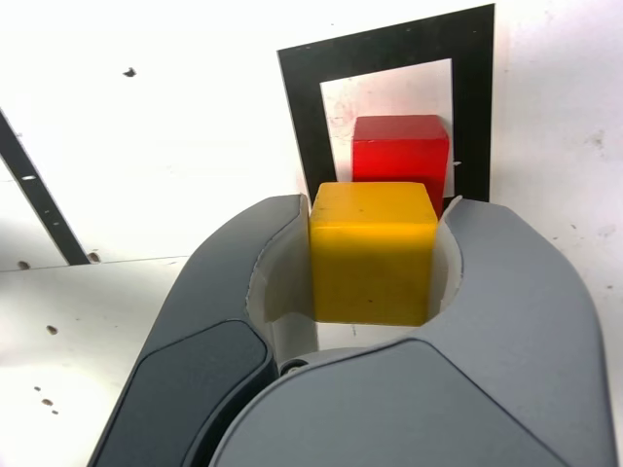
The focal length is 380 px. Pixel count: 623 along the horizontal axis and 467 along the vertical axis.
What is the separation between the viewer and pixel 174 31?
186mm

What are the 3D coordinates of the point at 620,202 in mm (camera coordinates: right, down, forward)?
(162, -16, 195)

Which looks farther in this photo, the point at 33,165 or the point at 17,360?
the point at 17,360

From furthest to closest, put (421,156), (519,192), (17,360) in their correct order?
(17,360) → (519,192) → (421,156)

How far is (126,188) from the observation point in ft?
0.775

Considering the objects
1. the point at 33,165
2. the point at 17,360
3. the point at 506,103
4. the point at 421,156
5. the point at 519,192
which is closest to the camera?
the point at 421,156

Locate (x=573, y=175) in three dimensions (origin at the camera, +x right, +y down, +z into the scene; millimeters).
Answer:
(135, -30, 192)

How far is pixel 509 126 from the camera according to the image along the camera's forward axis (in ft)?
0.606

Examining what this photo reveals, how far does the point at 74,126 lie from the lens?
0.722ft

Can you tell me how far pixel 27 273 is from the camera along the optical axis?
0.289 meters

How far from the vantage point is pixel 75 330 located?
315 mm

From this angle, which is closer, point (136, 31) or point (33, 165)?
point (136, 31)

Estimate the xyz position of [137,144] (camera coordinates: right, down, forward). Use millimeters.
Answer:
(-99, -52, 220)

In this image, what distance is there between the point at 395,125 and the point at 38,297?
303 mm

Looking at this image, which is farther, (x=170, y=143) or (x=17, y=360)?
(x=17, y=360)

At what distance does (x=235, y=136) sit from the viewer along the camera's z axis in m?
0.208

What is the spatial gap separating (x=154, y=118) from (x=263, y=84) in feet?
0.217

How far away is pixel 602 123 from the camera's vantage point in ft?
0.584

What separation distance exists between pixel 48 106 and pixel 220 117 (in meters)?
0.103

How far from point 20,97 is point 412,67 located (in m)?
0.217

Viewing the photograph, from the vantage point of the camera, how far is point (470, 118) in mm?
186

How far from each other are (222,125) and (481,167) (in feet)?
0.457

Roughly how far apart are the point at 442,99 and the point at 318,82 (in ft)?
0.199
